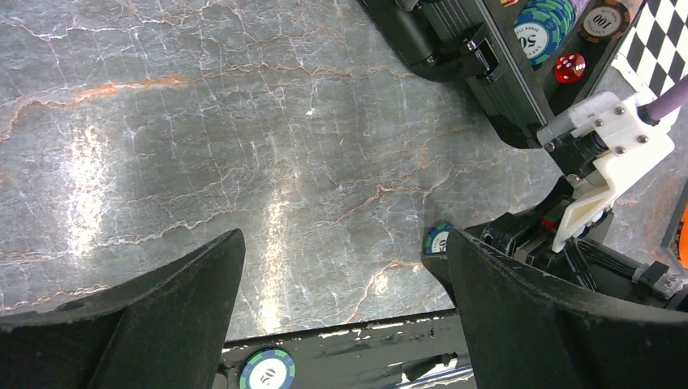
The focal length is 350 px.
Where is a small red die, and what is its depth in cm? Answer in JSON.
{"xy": [569, 68], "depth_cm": 28.8}
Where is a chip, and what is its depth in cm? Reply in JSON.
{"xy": [268, 372], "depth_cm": 24.9}
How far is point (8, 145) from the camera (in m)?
0.17
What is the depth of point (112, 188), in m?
0.19
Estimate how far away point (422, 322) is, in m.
0.32
